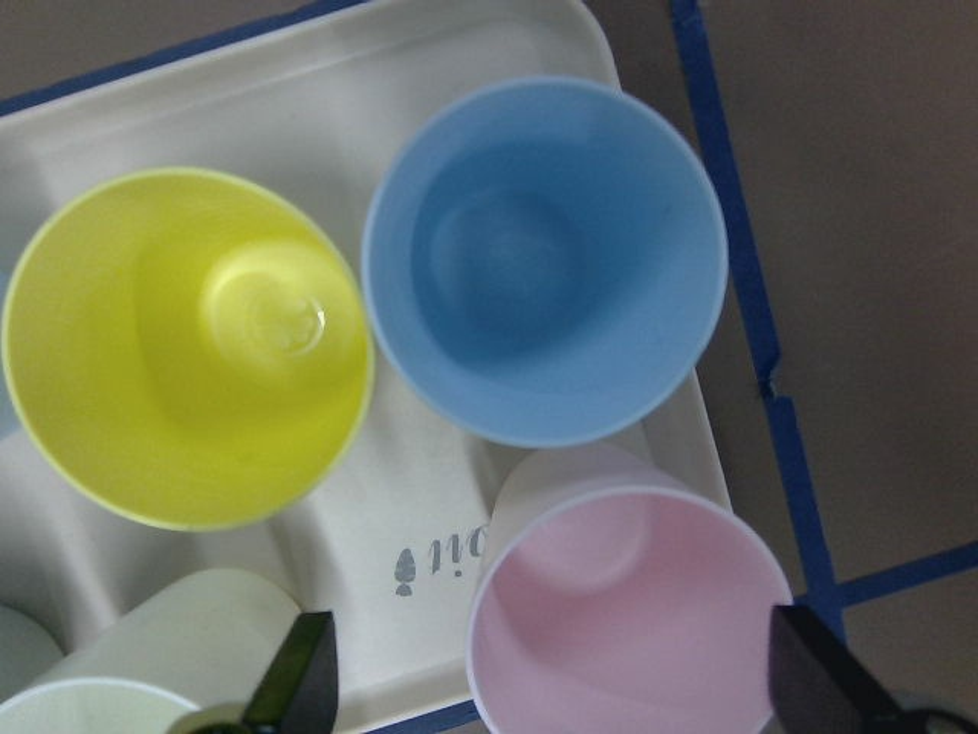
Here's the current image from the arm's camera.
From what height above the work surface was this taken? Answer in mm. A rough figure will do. The camera is at 233 millimetres.
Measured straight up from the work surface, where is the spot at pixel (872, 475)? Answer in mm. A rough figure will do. Its height is 0 millimetres.
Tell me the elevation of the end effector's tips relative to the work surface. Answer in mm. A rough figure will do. The tips are 85 millimetres up.
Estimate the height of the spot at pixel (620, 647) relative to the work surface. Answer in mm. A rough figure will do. Its height is 33 millimetres.
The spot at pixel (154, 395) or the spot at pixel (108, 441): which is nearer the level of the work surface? The spot at pixel (154, 395) is lower.
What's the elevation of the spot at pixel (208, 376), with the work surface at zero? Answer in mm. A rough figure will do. It's 17 millimetres up.
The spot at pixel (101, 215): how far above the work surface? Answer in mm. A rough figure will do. It's 75 millimetres up.
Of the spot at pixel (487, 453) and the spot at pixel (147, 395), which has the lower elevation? The spot at pixel (487, 453) is lower.
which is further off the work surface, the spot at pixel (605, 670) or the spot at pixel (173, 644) The spot at pixel (173, 644) is higher.
